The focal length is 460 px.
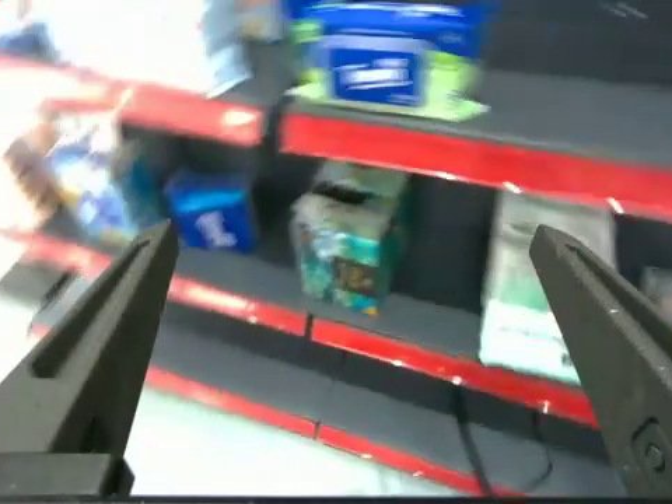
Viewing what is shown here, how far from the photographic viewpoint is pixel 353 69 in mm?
438

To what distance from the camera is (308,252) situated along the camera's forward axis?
0.696 m

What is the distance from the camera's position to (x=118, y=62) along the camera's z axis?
50.3 cm

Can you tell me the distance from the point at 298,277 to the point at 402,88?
43.6cm

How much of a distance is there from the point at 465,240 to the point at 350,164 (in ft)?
0.953

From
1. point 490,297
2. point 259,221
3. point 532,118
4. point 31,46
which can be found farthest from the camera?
point 259,221

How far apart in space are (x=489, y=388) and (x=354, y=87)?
0.491 m

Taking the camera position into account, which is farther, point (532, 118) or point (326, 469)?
point (326, 469)

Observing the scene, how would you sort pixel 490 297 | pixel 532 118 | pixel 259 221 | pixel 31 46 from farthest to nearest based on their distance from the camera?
pixel 259 221, pixel 490 297, pixel 31 46, pixel 532 118

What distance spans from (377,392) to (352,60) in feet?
2.506

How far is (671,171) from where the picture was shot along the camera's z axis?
15.76 inches

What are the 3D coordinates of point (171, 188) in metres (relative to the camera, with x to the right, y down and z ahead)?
(-0.286, -0.110, 0.796)

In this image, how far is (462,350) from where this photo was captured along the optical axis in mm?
712

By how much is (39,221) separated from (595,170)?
94.8cm

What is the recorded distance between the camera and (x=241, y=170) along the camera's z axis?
0.948 metres

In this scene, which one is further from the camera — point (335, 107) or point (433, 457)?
point (433, 457)

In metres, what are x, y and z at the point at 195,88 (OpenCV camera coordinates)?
(-0.149, -0.173, 0.488)

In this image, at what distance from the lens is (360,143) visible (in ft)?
1.538

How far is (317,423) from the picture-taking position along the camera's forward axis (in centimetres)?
97.5

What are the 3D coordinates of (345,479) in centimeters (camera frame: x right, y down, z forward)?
(2.0, 51.5, 103.7)

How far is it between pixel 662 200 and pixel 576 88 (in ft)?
0.512

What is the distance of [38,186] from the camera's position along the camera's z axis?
0.873 m

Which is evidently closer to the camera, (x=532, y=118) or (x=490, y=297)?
(x=532, y=118)
